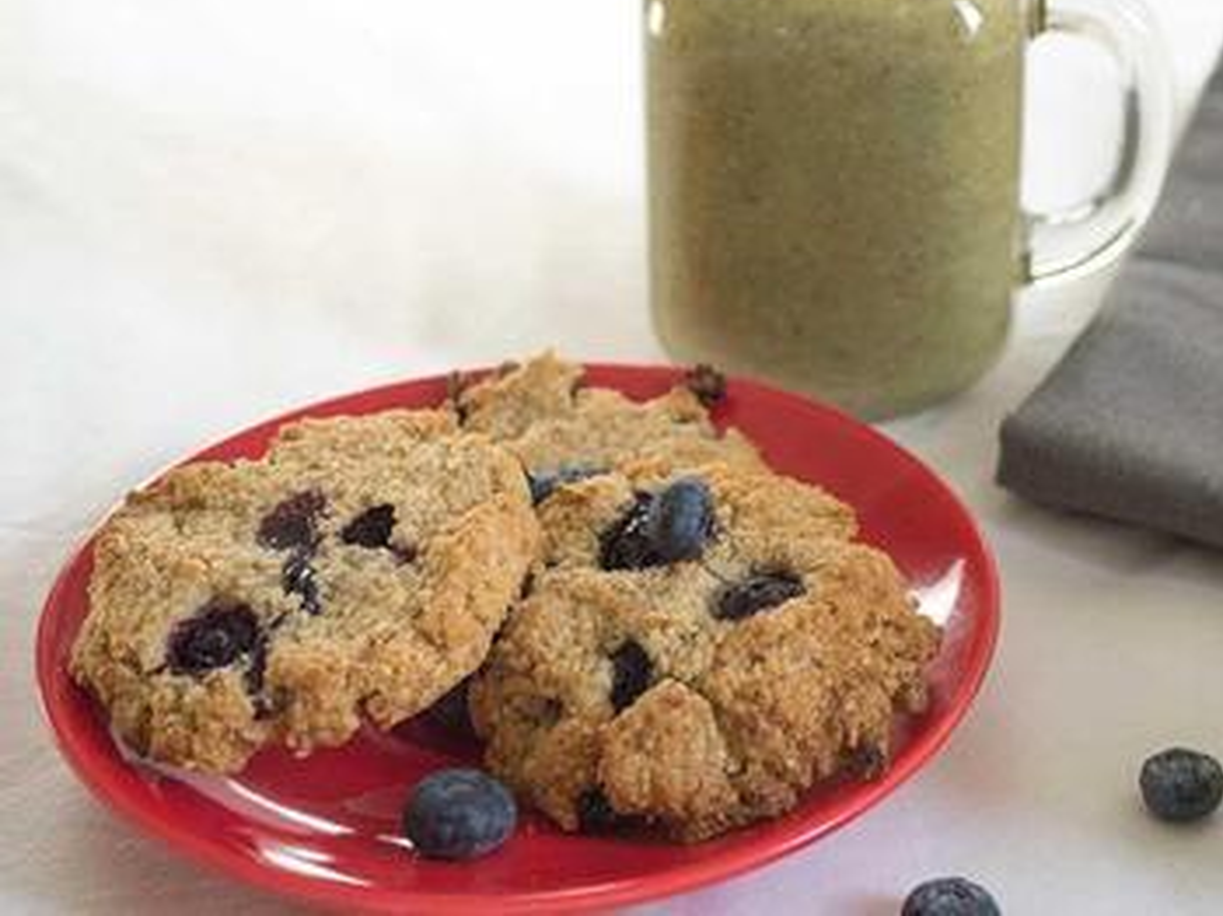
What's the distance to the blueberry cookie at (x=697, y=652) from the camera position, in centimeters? about 53.3 centimeters
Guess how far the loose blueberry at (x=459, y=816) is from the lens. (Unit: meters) about 0.516 meters
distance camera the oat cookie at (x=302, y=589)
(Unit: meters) about 0.539 meters
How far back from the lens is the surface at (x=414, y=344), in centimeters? about 71.0 centimeters
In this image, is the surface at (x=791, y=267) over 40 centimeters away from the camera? yes
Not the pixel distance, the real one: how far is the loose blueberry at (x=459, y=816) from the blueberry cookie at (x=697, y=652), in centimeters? about 4.6 centimeters
